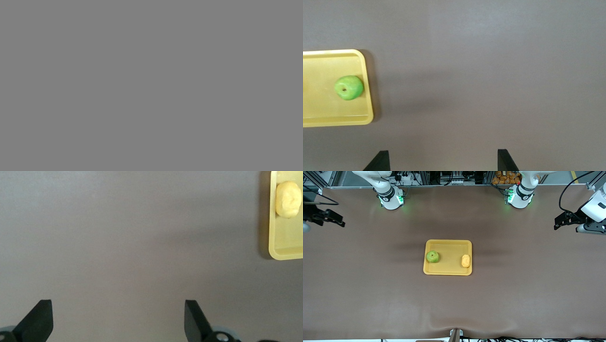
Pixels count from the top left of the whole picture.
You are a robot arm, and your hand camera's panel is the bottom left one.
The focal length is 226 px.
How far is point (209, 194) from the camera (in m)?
0.586
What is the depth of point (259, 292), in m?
0.637
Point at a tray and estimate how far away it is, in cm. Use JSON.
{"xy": [294, 251], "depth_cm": 60.9}
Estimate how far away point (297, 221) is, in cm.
59.8
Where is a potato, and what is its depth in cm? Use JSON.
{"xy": [288, 199], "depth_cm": 53.8}
